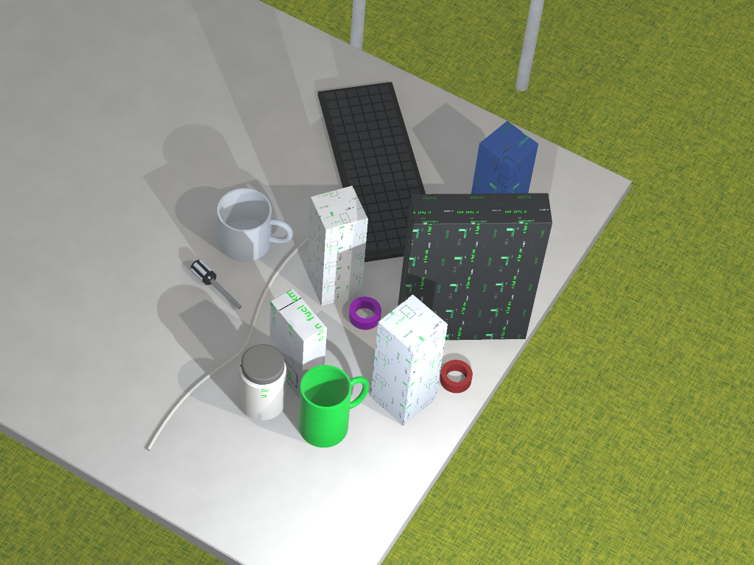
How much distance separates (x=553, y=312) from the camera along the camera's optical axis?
364.3cm

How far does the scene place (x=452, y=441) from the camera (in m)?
2.66

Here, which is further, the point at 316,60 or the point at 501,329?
the point at 316,60

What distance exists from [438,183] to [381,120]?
15.4 centimetres

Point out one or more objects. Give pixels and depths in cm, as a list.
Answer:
- screwdriver (210, 279): 278.4 cm

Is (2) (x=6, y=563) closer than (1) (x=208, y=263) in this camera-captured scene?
No

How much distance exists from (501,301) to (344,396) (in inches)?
11.08

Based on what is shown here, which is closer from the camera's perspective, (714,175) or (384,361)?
(384,361)

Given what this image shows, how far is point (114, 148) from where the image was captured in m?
2.95

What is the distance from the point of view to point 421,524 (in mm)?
3346

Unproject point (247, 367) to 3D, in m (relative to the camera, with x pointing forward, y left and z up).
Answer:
(2.579, 0.188, -0.124)

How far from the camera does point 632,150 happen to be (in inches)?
153.70

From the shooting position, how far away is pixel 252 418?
266.4cm

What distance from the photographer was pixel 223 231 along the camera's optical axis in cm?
278.6

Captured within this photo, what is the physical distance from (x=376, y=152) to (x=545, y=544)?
86.8 centimetres

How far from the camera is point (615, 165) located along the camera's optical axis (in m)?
3.88

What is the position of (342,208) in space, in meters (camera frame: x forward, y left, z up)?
(2.648, 0.051, 0.111)

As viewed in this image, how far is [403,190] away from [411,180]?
0.079ft
